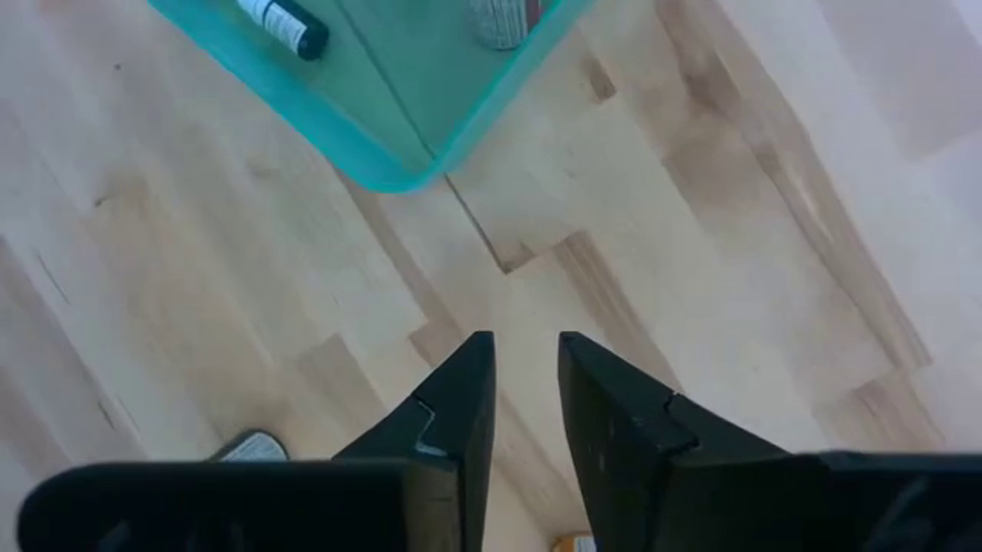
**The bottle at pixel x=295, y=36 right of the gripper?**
no

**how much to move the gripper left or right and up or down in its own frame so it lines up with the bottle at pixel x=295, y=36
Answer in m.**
Aligning the claw with the bottle at pixel x=295, y=36 in the tool frame takes 0.097 m left and 0.077 m up.

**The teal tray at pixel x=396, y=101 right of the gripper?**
no

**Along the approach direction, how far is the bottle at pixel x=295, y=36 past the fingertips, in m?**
0.147 m.

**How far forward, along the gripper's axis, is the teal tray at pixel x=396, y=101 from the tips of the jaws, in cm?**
15.3 cm along the approach axis.

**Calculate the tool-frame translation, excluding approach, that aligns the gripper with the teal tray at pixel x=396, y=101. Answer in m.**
It's 0.054 m left and 0.049 m up in the gripper's frame.

